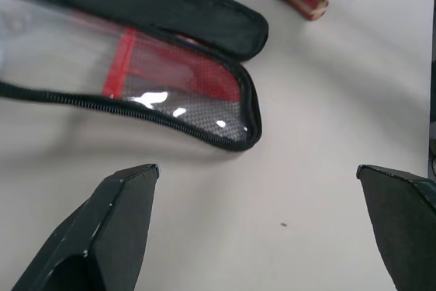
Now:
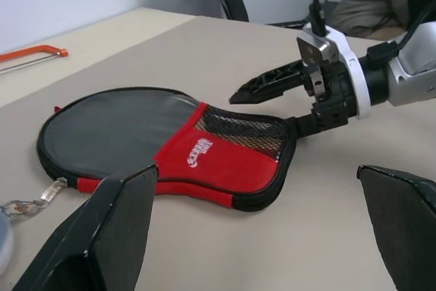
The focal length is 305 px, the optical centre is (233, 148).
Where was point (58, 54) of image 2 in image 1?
out of view
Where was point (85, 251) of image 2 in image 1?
on the gripper
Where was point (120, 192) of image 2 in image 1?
on the gripper
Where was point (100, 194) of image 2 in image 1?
on the gripper
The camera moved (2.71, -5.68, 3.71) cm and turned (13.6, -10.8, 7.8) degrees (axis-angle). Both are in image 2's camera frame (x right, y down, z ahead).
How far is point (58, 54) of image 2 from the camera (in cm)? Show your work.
Same point in image 1: out of view, so can't triangulate
Estimated depth ≈ 57.6 cm
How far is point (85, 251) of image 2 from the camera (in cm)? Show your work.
Same point in image 1: it moves with the camera, so can't triangulate
Estimated depth ≈ 5.7 cm
